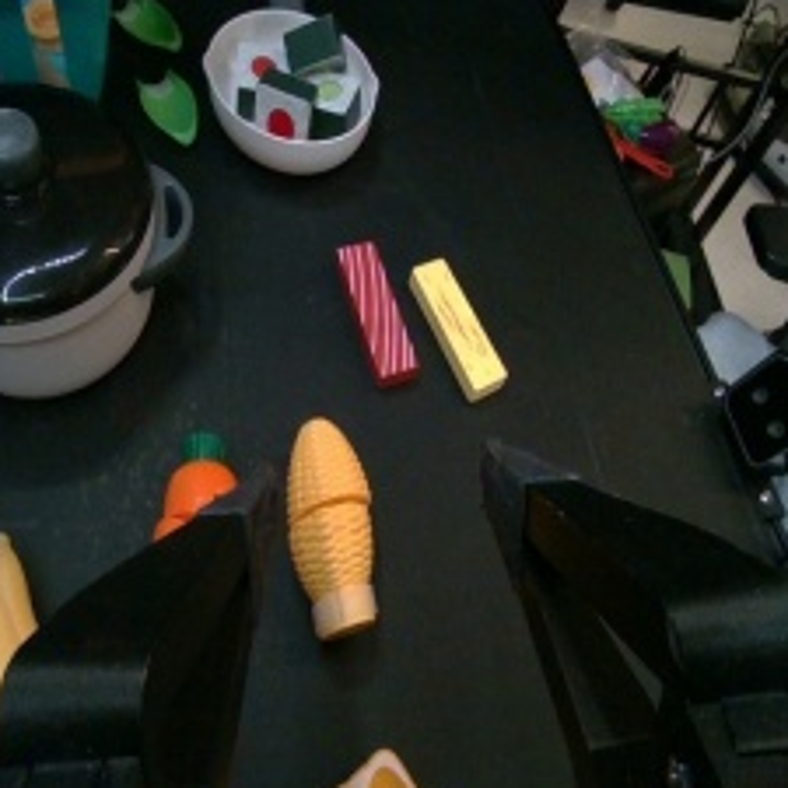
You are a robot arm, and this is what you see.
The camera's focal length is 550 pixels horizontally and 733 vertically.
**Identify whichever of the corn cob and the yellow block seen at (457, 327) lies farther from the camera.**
the yellow block

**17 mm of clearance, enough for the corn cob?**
no

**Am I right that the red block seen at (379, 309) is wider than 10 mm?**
yes

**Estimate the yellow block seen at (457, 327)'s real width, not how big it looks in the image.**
about 29 mm

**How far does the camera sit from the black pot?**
about 224 mm

